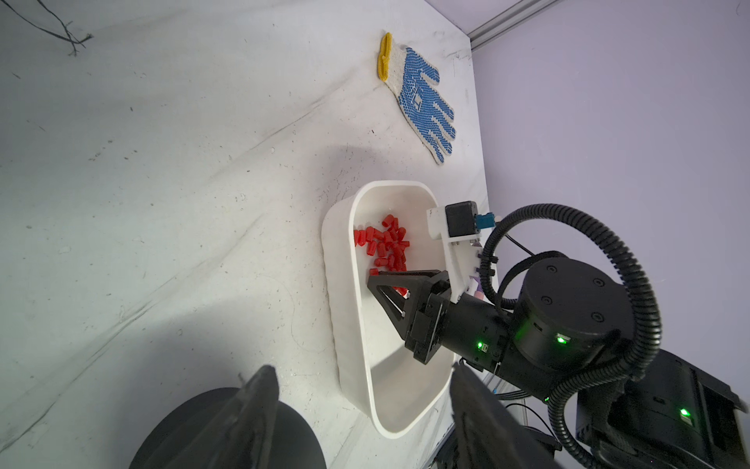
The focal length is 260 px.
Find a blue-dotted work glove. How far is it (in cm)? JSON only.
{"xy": [407, 74], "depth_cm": 42.0}
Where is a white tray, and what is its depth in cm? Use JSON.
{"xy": [394, 386], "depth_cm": 32.8}
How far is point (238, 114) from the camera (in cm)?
24.0
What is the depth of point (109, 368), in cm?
17.2
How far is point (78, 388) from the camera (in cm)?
16.2
